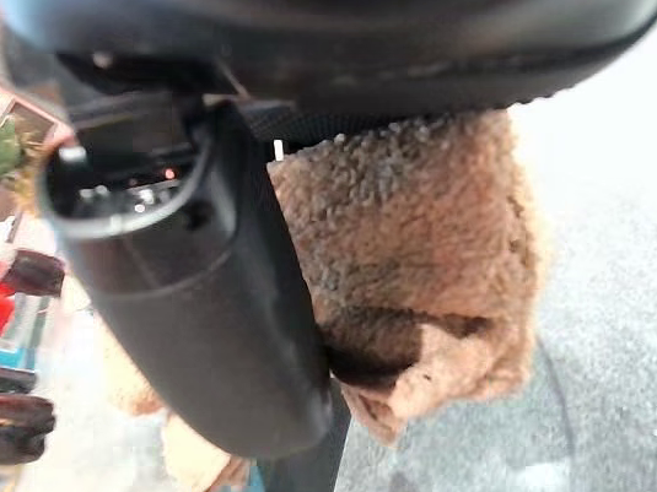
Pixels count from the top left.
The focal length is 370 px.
**Of the two, pixel column 357, row 209 and pixel column 285, row 66, which is closest to the camera?**
Should be pixel column 285, row 66.

**Is pixel column 210, row 334 more distant from the camera than 0.1 m?**
No.

**Could you tell me how far apart pixel column 306, row 427 and pixel column 79, row 261 really are?**
roughly 0.058 m

**Judging by depth only, is pixel column 306, row 427 nearer to the viewer than pixel column 79, row 261?**
No.

**Please give distance of pixel column 281, row 128 from pixel column 285, row 66.**
0.020 m or so.

